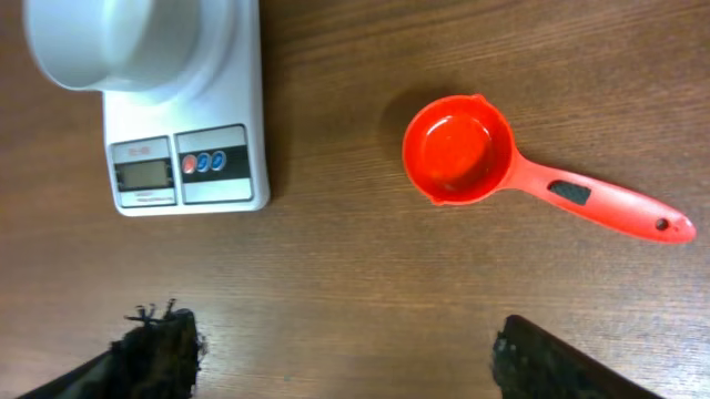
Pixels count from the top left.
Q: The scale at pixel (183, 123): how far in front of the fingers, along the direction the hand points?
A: 201 millimeters
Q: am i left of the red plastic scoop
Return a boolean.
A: True
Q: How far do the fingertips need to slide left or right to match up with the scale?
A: 130 millimeters left
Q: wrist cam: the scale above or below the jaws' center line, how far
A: 10 millimeters up
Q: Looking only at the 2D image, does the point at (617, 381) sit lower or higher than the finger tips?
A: Lower
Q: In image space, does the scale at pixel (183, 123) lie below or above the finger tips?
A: Above
